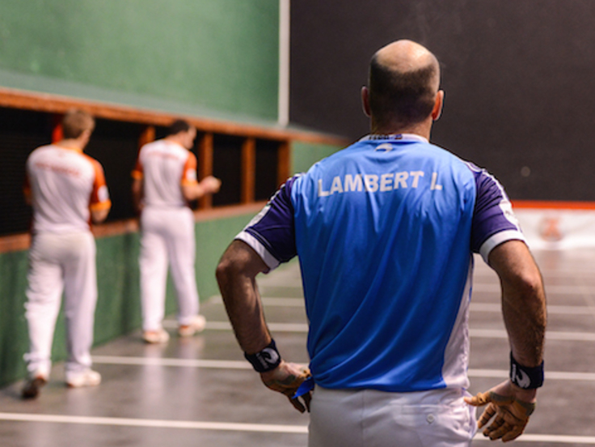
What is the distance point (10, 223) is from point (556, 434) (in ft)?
14.2

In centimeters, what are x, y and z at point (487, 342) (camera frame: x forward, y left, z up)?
(1508, -165, -104)

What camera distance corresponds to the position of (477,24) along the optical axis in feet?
111

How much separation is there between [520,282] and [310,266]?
62cm

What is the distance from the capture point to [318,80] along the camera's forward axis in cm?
3514

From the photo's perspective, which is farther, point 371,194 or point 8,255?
point 8,255

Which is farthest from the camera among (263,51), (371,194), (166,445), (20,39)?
(263,51)

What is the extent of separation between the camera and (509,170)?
113 ft

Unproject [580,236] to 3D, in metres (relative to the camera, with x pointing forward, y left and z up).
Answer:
(31.72, -5.17, -0.24)

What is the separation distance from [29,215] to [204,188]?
2.53 m

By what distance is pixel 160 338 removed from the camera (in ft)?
47.5

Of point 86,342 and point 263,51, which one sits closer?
point 86,342

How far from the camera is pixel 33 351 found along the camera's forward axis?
1089 centimetres

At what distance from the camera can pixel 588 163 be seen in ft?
111

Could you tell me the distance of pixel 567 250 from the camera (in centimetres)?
3071

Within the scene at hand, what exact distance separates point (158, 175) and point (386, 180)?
34.2 feet

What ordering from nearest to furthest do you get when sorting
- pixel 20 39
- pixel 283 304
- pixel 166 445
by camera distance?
pixel 166 445 → pixel 20 39 → pixel 283 304

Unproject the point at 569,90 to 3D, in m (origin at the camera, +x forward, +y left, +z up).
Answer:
(33.78, -5.29, 2.58)

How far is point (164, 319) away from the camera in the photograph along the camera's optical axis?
1694 centimetres

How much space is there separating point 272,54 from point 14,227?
70.8 feet

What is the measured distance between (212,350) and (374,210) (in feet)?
33.1

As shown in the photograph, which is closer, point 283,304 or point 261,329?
point 261,329

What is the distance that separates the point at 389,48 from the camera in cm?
427
